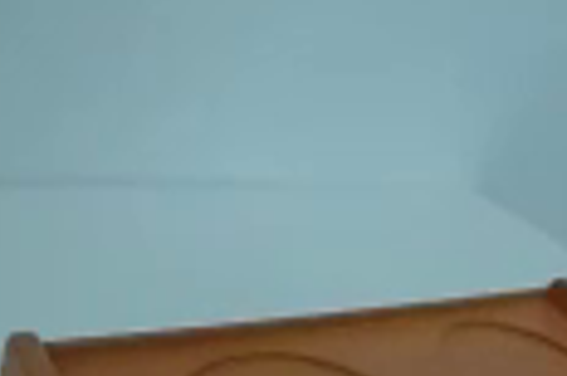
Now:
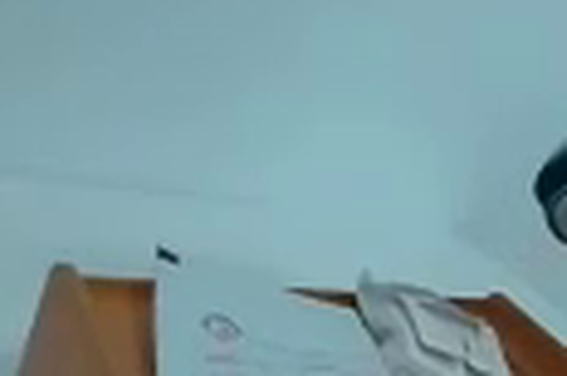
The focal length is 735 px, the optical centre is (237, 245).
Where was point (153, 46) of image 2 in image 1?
[124, 18]
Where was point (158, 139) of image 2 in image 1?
[141, 124]
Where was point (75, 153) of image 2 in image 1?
[48, 151]
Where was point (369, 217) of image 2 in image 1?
[384, 185]
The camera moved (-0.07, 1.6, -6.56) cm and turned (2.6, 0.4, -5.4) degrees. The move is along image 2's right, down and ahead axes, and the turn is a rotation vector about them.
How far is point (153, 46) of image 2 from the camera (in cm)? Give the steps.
Same point in image 1: (124, 18)
Lens distortion: too large to triangulate
Depth by eye ≈ 49.8 cm
